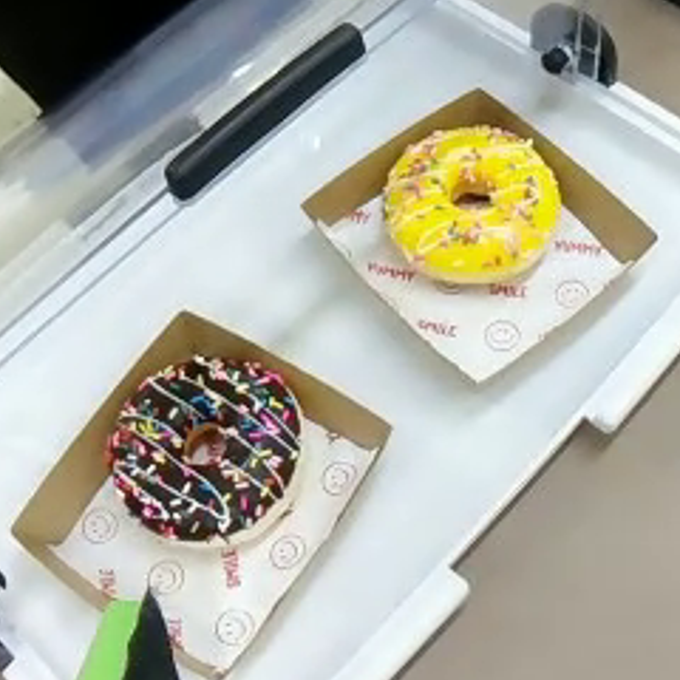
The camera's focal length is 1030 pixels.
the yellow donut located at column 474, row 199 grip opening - 91 mm
